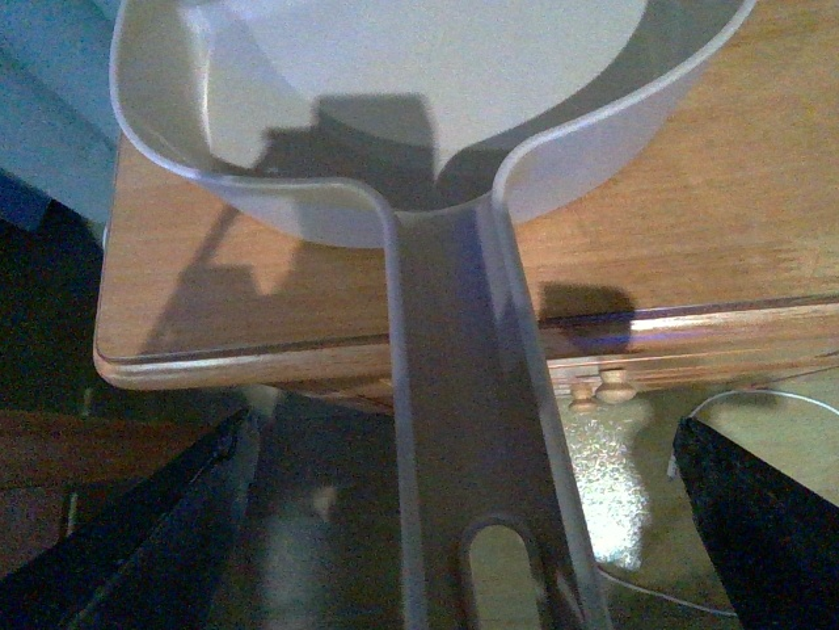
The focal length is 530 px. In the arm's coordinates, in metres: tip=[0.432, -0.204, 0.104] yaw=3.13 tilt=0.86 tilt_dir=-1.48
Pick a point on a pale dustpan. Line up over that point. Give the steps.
Pale dustpan: pixel (392, 118)
Spot straight below the gripper: (464, 438)
Offset right in the picture ≈ -0.030 m
Offset up in the picture ≈ 0.134 m
Picture right, in the arm's axes = (cos(yaw), sin(yaw)) = (cos(3.13), sin(3.13)) = (-1.000, 0.012)
Picture up, in the arm's axes = (-sin(yaw), cos(yaw)) = (-0.012, -1.000)
Move = offset right × picture right + offset up × picture up = -0.030 × (-1.000, 0.012) + 0.134 × (-0.012, -1.000) = (0.028, -0.134) m
Goal = tip + move = (0.432, -0.204) + (0.028, -0.134) = (0.460, -0.338) m
Distance to move = √(0.028² + (-0.134)²) = 0.137 m
Lined up before the move (within 0.02 m)? 0.137 ≥ 0.02, so no
